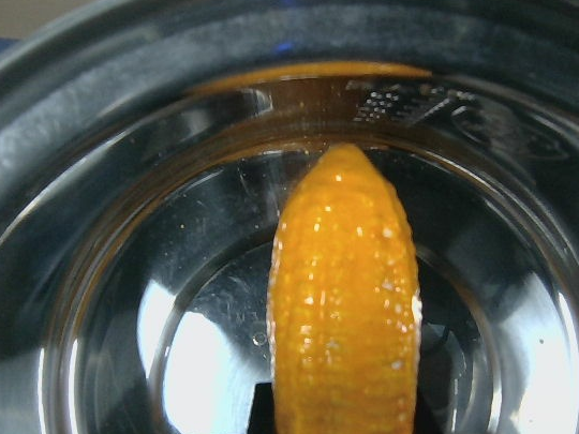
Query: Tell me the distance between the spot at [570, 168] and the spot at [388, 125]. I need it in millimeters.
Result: 54 mm
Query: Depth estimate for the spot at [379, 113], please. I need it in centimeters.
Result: 14.9 cm
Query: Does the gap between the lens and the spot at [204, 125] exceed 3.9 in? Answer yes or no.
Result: yes
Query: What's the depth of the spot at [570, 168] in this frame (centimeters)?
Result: 13.3 cm
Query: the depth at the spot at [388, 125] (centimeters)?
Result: 15.7 cm
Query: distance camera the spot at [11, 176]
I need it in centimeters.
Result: 11.4 cm
